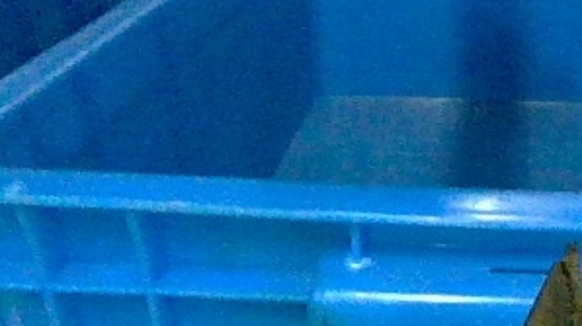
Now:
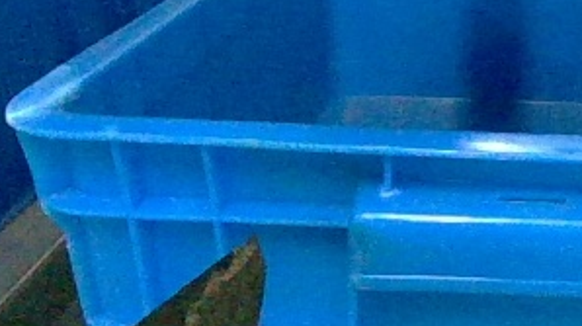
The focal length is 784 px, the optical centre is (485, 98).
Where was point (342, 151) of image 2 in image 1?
[298, 217]
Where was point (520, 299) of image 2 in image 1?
out of view
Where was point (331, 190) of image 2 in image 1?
[287, 258]
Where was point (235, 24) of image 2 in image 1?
[200, 30]
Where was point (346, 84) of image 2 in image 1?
[332, 84]
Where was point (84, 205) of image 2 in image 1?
out of view
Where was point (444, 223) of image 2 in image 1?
[423, 304]
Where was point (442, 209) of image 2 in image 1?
[421, 287]
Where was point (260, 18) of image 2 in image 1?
[231, 21]
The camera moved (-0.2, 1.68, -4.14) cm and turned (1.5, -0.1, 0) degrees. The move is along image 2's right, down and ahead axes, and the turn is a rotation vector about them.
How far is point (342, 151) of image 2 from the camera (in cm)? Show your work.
In image 1: (298, 217)
Lens distortion: small
Corrected for the turn = (298, 217) rotated by (-1.5, 0.1, 0) degrees = (299, 238)
Parallax in y = 238 - 151 = 87 px
Pixels from centre = 238 - 98 = 140 px
Depth = (focal length * move down - pixels from centre * move ahead) / parallax = (784 * 1.68 - 140 * (-4.14)) / 87 = (1317.12 - (-579.6)) / 87 = 1896.72 / 87 = 21.8 cm
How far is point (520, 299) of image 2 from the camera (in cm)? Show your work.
In image 1: out of view, so can't triangulate
Depth ≈ 23.9 cm
